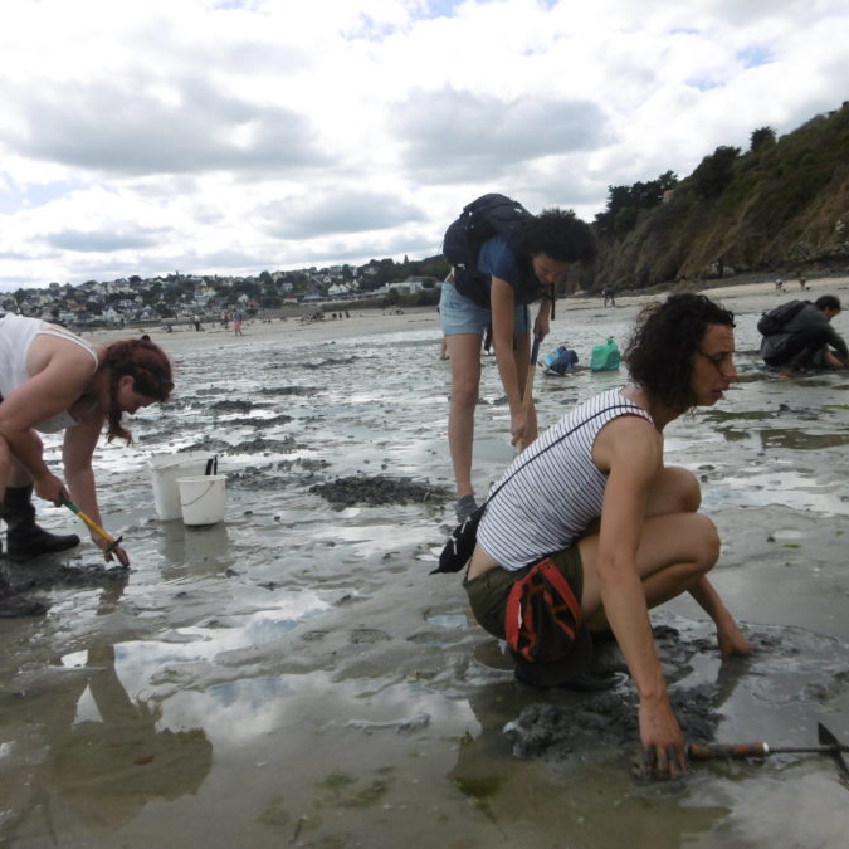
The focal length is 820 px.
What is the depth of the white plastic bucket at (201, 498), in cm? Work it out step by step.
Edge pixels: (201, 475), (201, 526)
Actual size ≈ 29.8 cm
Size in pixels = 526 - 475 = 51 px
Distance = focal length · actual size / size in pixels = 820 · 29.8 / 51 = 479.1 cm
